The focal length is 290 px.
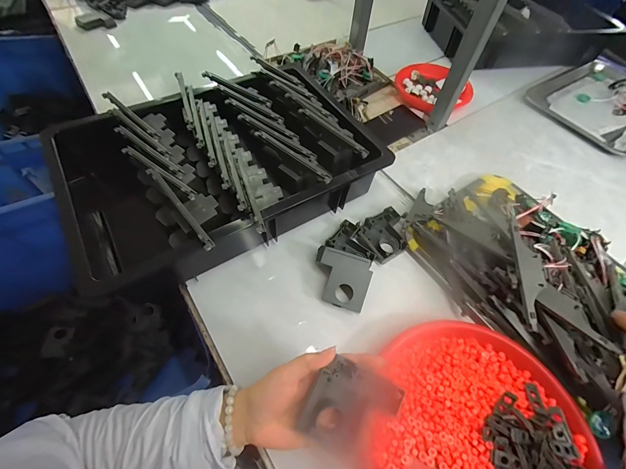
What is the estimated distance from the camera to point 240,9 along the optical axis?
105.6 cm

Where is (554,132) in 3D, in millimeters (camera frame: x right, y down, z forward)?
(548, -232, 664)

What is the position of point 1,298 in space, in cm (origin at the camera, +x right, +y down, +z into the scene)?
(-77.7, 15.9, 73.0)

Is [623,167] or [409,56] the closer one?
[623,167]

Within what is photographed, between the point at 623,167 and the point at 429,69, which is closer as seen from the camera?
the point at 623,167

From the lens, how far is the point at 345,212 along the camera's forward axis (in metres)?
0.512

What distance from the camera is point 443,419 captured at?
1.112ft

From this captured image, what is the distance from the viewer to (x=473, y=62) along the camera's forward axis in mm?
524

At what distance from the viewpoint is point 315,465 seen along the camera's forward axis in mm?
308

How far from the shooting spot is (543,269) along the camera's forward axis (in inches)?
14.24

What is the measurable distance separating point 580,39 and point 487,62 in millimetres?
220

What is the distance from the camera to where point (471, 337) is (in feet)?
1.268

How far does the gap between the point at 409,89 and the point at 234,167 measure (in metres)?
0.537

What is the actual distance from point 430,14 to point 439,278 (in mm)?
841

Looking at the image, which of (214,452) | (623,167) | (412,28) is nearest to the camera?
(214,452)

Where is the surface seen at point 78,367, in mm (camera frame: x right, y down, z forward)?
(-584, 333, 730)

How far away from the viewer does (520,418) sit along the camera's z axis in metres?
0.338

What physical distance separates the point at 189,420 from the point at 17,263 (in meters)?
0.711

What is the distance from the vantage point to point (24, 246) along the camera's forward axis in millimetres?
663

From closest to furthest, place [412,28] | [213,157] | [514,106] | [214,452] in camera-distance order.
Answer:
[214,452], [213,157], [514,106], [412,28]

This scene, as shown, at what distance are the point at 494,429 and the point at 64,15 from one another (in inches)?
54.61

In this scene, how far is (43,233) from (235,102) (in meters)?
0.552
